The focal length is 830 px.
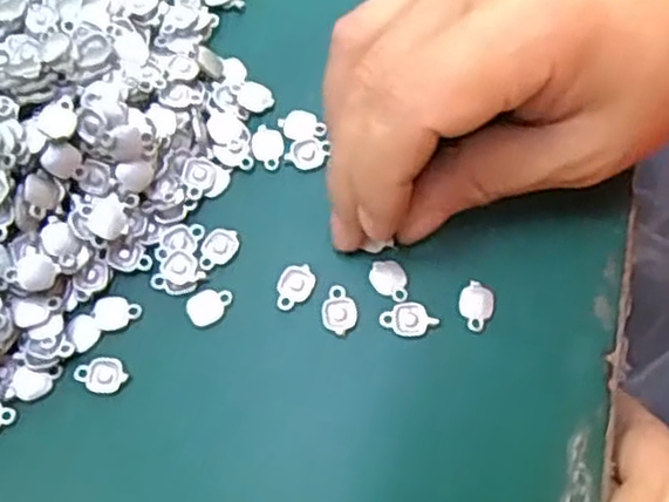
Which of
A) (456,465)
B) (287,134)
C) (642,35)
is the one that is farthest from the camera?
(287,134)

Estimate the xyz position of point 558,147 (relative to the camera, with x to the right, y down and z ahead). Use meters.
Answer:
(0.059, -0.027, 0.220)

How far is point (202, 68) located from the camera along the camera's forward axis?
257 mm

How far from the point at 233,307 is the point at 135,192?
0.043 metres

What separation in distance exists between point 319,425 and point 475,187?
78mm

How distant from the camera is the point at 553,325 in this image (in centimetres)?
23.7

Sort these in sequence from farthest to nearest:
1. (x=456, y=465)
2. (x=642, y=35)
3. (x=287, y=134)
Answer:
(x=287, y=134)
(x=456, y=465)
(x=642, y=35)

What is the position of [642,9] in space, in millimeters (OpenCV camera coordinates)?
(75, -59, 201)

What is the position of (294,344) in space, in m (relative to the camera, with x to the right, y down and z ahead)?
(-0.011, 0.026, 0.236)

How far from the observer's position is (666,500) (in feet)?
0.674

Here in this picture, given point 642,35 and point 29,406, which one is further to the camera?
point 29,406

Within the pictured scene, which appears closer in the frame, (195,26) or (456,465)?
(456,465)

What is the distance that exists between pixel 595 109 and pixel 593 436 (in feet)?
0.291

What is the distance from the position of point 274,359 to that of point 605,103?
11.2cm

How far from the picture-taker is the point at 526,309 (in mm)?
239

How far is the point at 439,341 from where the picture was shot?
0.236m

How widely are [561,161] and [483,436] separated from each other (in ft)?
0.256

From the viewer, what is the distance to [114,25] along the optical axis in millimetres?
250

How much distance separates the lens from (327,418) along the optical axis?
22.9 cm

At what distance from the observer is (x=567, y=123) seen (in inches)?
8.52

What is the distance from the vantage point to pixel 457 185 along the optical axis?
0.231 metres

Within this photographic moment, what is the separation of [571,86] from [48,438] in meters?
0.165
